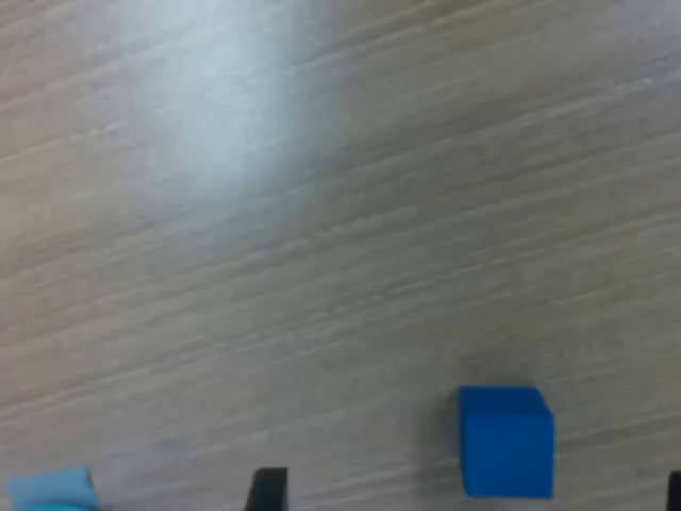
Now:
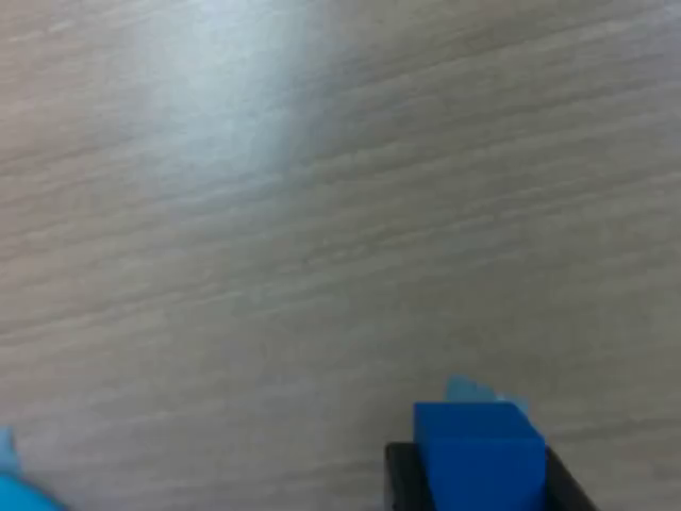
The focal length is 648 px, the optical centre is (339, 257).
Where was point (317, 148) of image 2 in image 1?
[335, 216]
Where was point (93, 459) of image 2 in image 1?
[159, 487]
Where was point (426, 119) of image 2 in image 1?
[424, 188]
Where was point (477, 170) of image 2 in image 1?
[469, 227]
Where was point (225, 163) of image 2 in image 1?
[258, 232]
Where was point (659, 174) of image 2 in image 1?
[619, 223]
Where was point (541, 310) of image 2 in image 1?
[530, 340]
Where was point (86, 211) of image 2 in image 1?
[143, 279]
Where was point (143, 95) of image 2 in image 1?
[186, 180]
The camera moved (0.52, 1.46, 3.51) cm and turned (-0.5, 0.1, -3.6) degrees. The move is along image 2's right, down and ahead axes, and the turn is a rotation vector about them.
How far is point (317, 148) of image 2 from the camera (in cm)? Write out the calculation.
Match in image 1: (335, 216)
Lens distortion: small
Without the rotation = (335, 216) rotated by (0.5, -0.1, 3.6) degrees = (337, 210)
Parallax in y = 210 - 148 = 62 px
Pixels from centre = 210 - 257 = -47 px
Depth = (focal length · move down - pixels from centre · move ahead) / parallax = (648 · 1.46 - (-47) · 3.51) / 62 = (946.08 - (-164.97)) / 62 = 1111.05 / 62 = 17.9 cm
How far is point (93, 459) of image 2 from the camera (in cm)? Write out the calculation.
Match in image 1: (159, 487)
Lens distortion: small
Without the rotation = (159, 487) rotated by (0.5, -0.1, 3.6) degrees = (144, 469)
Parallax in x = 144 - 93 = 51 px
Pixels from centre = 144 - 339 = -195 px
Depth = (focal length · move right - pixels from centre · move ahead) / parallax = (648 · 0.52 - (-195) · 3.51) / 51 = (336.96 - (-684.45)) / 51 = 1021.41 / 51 = 20.0 cm
